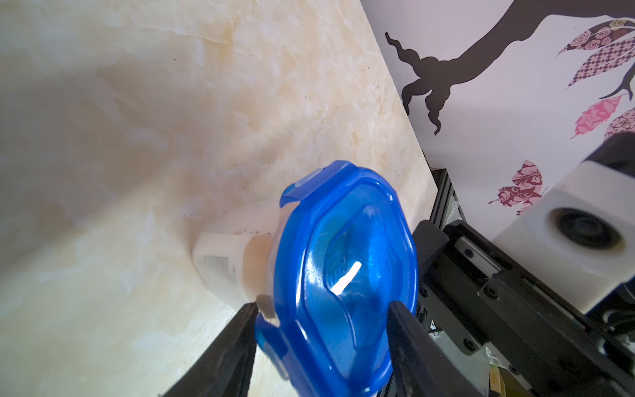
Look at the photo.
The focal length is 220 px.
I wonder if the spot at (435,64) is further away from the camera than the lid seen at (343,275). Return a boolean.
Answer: true
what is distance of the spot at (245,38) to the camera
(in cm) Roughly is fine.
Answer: 24 centimetres
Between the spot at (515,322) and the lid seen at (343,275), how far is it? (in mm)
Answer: 117 millimetres
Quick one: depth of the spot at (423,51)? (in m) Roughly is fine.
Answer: 0.49 metres
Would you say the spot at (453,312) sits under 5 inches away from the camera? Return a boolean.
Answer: false
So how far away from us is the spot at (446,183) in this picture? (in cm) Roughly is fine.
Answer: 60 centimetres
